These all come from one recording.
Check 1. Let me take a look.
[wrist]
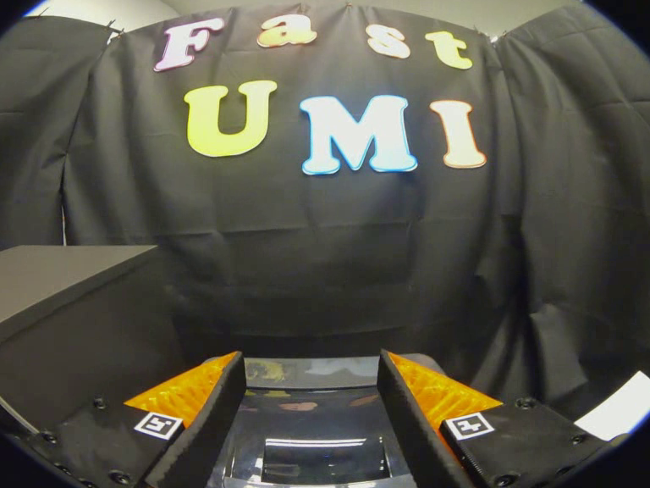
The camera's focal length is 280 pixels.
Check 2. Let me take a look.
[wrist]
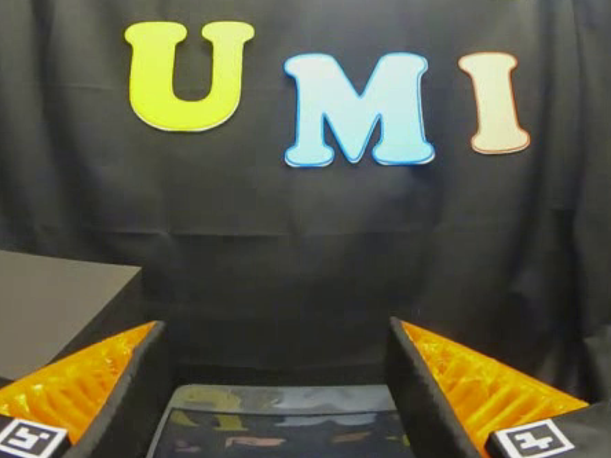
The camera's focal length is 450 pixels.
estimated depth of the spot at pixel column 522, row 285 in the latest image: 112.7 centimeters.
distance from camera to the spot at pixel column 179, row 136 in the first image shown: 78.7 centimeters.
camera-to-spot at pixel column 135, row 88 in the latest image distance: 99.6 centimeters.
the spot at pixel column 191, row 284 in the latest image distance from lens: 106.7 centimeters.
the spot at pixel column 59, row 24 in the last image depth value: 90.9 centimeters.
